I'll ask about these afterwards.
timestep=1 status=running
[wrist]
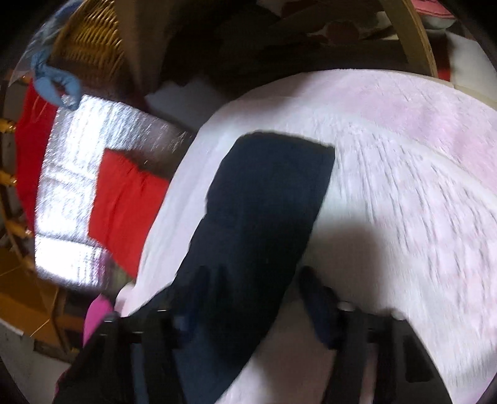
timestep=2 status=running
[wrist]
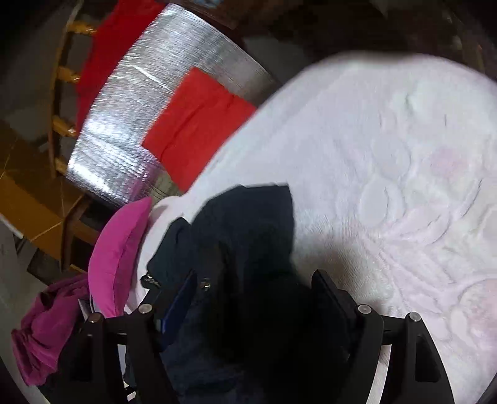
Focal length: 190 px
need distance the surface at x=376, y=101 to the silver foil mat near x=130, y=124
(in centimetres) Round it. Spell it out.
Ninety centimetres
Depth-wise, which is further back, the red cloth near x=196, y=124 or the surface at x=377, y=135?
The red cloth near x=196, y=124
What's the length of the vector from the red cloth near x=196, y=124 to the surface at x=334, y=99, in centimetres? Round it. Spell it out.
Fifty centimetres
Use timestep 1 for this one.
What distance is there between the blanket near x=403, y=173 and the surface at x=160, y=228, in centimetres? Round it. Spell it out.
Forty-five centimetres
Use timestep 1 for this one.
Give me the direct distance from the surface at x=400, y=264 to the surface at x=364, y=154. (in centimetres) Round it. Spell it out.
Seven centimetres
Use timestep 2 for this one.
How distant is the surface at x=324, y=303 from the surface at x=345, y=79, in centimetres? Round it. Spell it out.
Thirty-seven centimetres
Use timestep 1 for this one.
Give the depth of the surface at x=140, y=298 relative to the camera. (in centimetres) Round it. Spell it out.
Forty-three centimetres
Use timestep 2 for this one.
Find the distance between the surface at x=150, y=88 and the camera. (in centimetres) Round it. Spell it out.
Fifty-nine centimetres
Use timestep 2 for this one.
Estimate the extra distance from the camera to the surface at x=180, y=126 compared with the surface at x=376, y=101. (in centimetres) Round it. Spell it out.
Forty-four centimetres
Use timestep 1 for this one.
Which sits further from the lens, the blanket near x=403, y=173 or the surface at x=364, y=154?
The surface at x=364, y=154
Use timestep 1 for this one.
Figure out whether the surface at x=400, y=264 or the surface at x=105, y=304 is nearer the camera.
The surface at x=400, y=264
